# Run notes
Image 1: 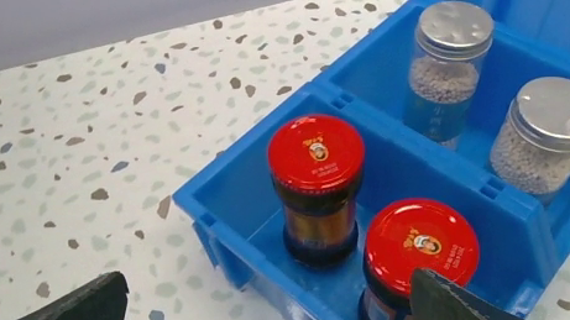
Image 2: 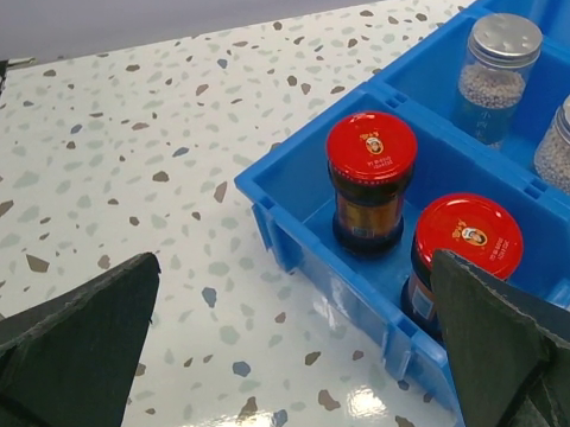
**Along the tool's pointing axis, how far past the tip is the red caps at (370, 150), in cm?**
16.0 cm

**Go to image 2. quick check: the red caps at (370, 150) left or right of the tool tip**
Right

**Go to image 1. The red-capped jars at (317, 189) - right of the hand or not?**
Yes

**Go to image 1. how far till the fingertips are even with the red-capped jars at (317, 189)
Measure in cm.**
13.5 cm

